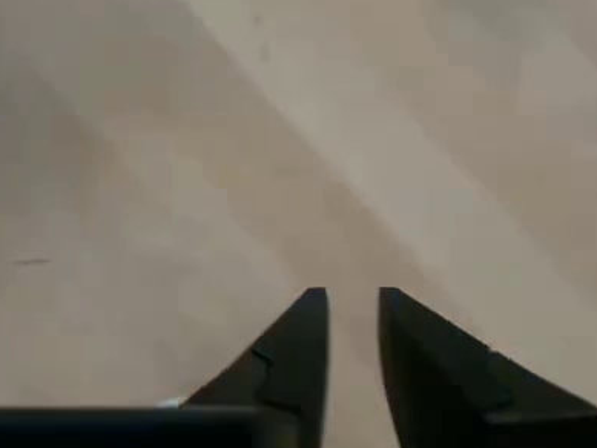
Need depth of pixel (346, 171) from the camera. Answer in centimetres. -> 23.4 centimetres.
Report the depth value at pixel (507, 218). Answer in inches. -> 9.1 inches.
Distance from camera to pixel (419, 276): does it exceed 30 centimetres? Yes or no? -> No.
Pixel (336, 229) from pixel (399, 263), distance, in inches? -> 1.3 inches.
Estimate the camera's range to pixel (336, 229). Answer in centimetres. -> 22.7 centimetres.
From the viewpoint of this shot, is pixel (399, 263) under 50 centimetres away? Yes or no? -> Yes.
